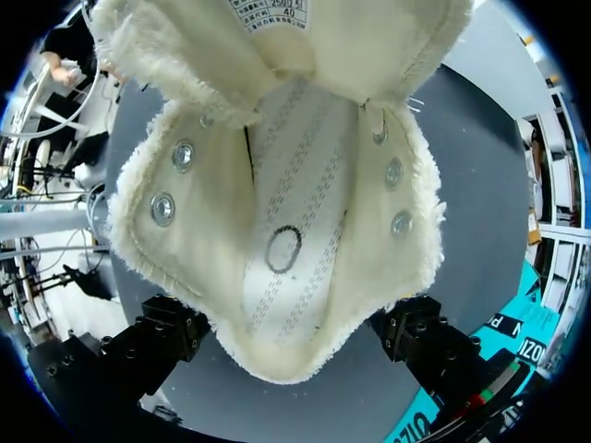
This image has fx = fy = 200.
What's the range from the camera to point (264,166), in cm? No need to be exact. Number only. 13
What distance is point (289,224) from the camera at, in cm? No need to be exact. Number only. 13
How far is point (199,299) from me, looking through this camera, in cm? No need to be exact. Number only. 7
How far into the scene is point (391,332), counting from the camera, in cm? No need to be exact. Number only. 7
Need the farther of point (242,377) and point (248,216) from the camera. point (242,377)
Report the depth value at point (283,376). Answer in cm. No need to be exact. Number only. 10
